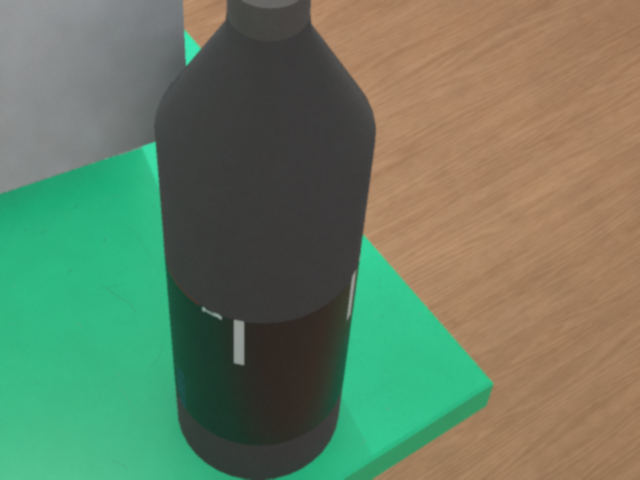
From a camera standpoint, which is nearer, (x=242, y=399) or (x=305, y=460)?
(x=242, y=399)

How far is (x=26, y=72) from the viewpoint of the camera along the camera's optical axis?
0.494 meters

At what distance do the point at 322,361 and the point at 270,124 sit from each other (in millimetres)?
162

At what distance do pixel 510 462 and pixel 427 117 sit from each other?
1.824ft

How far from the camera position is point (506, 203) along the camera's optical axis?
1800mm

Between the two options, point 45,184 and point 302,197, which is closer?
point 302,197

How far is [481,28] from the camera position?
6.555 feet

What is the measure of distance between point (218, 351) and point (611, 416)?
3.698ft

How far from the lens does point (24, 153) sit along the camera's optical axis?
0.529 metres

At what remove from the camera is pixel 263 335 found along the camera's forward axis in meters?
0.557

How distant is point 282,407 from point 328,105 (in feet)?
0.616

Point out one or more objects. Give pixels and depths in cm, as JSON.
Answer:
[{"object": "bottle", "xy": [262, 236], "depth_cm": 49.7}]

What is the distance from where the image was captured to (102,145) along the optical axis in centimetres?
54.8

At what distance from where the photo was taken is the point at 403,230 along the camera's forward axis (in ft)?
5.785

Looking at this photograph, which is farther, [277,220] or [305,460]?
[305,460]

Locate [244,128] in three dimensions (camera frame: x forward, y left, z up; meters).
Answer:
(0.471, 0.028, 0.041)

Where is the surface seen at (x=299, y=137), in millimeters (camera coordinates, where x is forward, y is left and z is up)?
(475, 8, 38)

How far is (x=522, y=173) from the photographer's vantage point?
6.013ft
